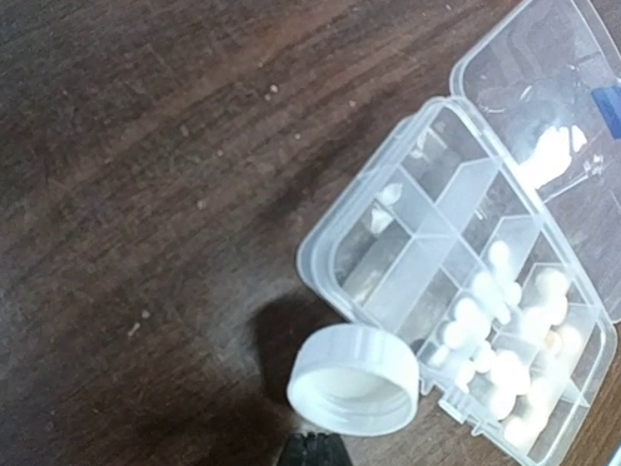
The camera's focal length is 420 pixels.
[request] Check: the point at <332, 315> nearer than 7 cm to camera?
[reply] No.
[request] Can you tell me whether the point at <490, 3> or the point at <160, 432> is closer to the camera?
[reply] The point at <160, 432>.
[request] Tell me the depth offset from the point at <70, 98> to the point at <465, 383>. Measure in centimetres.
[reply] 3.7 cm.
